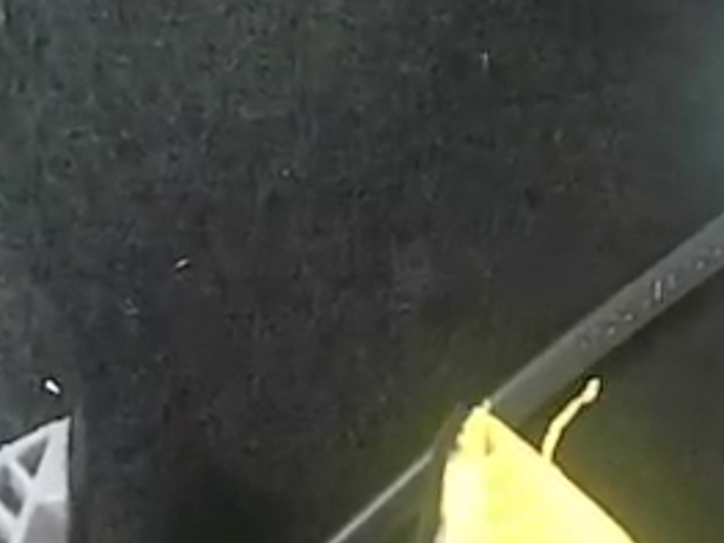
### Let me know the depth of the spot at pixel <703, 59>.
approx. 15.0 cm

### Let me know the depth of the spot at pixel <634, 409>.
approx. 14.5 cm

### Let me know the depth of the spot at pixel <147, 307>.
approx. 13.8 cm

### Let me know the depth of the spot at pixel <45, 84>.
approx. 13.6 cm

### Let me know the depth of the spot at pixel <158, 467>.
approx. 13.7 cm

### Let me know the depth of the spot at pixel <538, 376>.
approx. 14.4 cm

